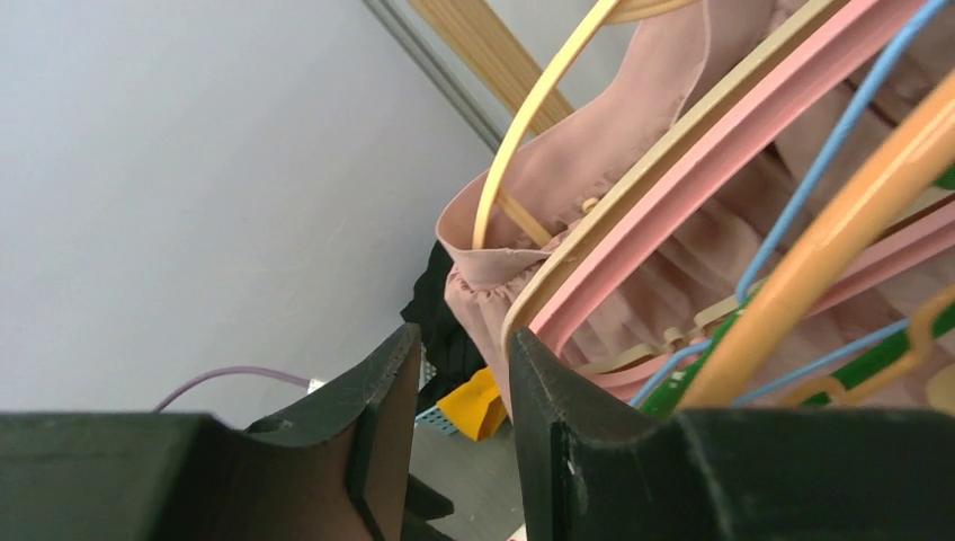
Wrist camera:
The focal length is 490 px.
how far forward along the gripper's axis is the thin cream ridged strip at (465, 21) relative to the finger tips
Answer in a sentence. The thin cream ridged strip at (465, 21) lies ahead of the gripper tips, along the gripper axis, by 348 millimeters.
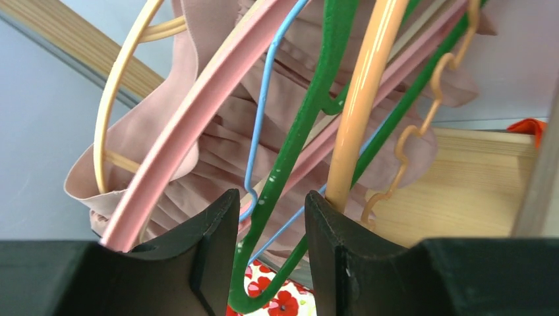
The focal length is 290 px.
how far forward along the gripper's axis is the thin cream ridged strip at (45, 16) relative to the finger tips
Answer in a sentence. The thin cream ridged strip at (45, 16) lies ahead of the gripper tips, along the gripper axis, by 261 millimeters.
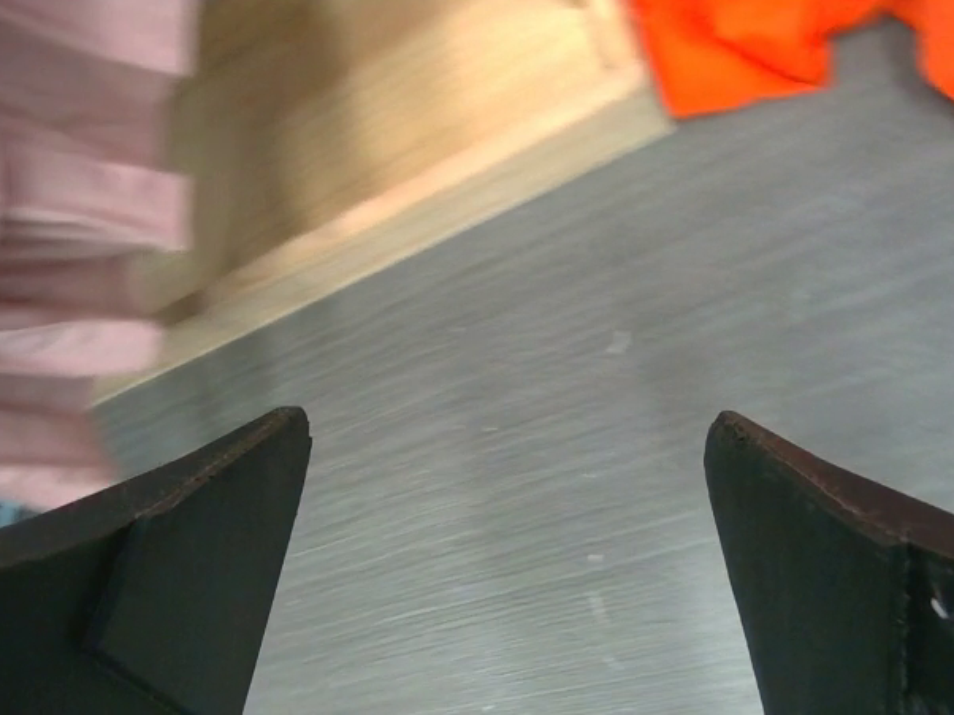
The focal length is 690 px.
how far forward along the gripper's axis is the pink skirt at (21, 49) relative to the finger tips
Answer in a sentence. The pink skirt at (21, 49) lies ahead of the gripper tips, along the gripper axis, by 170 millimeters.
